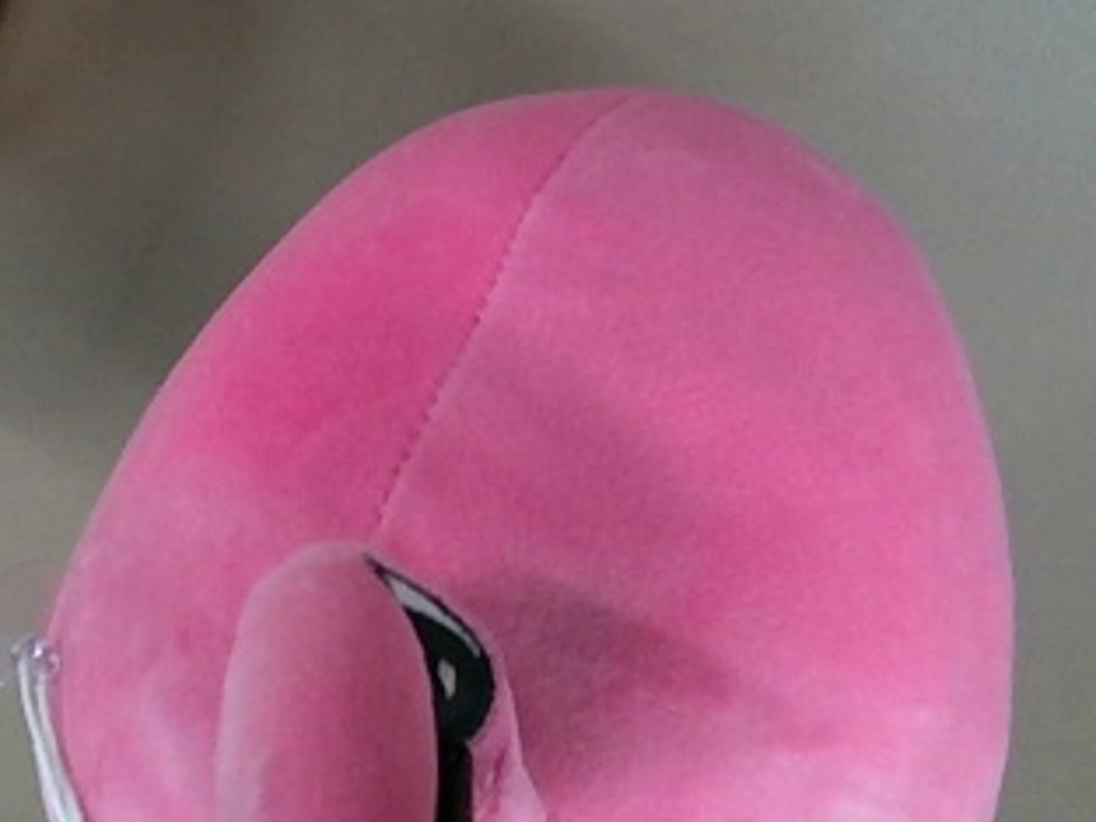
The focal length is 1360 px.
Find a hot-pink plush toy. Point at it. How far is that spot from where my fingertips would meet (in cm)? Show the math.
Where the fingertips would meet: pixel (367, 816), depth ≈ 16.4 cm
Hot-pink plush toy: pixel (600, 369), depth ≈ 18.6 cm
Ahead = object depth − fingertip depth = 18.6 − 16.4 = 2.2 cm
Right of the fingertips ≈ 3.0 cm
Down from the fingertips ≈ -5.4 cm
Total distance = √(ahead² + right² + down²) = √(2.2² + 3.0² + (-5.4)²) = 6.6 cm
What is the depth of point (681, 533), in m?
0.179
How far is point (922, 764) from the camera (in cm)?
18.4
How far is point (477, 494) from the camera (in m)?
0.178
